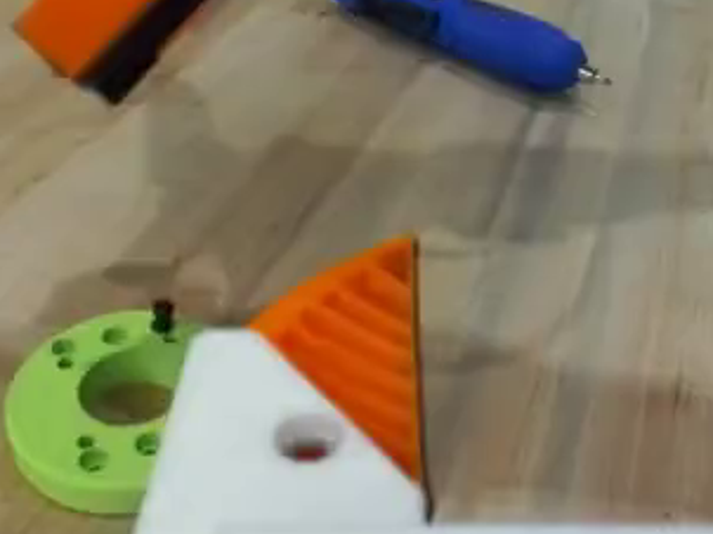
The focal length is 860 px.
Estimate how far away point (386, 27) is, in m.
0.647
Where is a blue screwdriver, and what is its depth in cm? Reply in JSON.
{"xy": [511, 43], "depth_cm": 58.0}
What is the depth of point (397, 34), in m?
0.642
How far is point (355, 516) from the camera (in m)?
0.116
